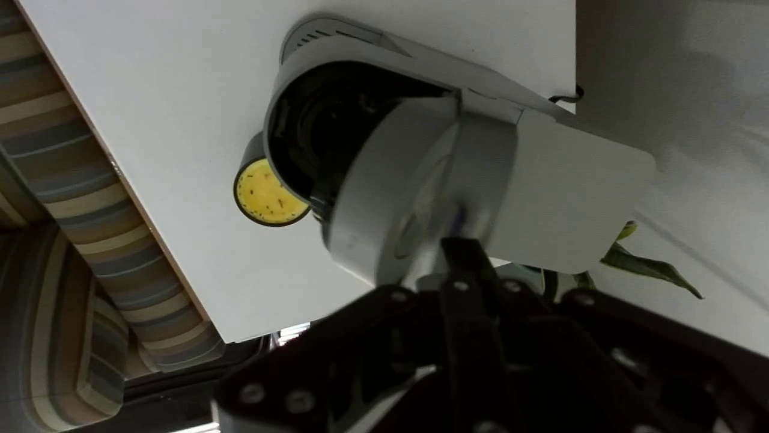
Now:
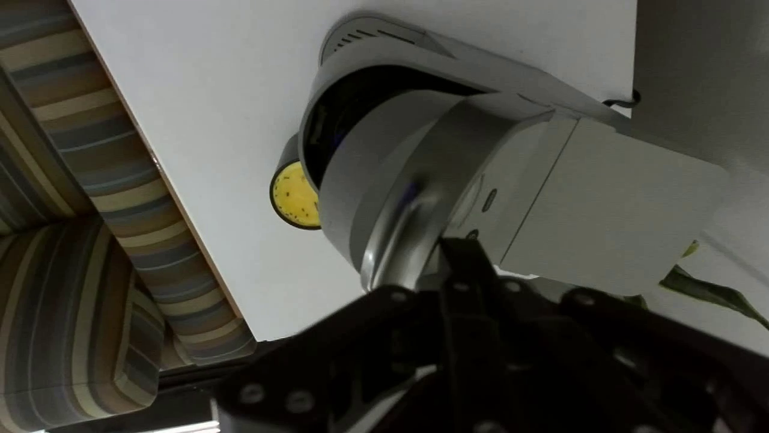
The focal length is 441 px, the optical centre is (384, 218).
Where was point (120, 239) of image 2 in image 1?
[78, 246]
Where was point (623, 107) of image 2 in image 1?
[567, 102]
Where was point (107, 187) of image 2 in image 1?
[63, 193]
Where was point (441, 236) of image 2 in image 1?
moved
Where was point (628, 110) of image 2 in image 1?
[572, 106]
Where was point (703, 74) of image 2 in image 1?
[640, 71]
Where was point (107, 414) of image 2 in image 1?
[70, 426]
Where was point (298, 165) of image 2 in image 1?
[264, 162]
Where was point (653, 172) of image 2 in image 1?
[589, 157]
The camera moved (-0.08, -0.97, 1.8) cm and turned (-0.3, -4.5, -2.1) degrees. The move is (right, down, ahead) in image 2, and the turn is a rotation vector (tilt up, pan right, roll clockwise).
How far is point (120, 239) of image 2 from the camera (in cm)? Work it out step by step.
In image 1: (78, 246)
Lens distortion: small
With the camera's turn undone = (78, 246) rotated by (0.3, 4.5, 2.1) degrees = (126, 232)
Parallax in y = 232 - 239 = -7 px, too small to triangulate
Depth by eye ~ 68.6 cm
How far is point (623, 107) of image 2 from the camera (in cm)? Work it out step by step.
In image 1: (567, 102)
Lens distortion: small
With the camera's turn undone = (567, 102) rotated by (0.3, 4.5, 2.1) degrees = (614, 103)
Parallax in x = 614 - 623 = -9 px, too small to triangulate
Depth by eye ~ 57.1 cm
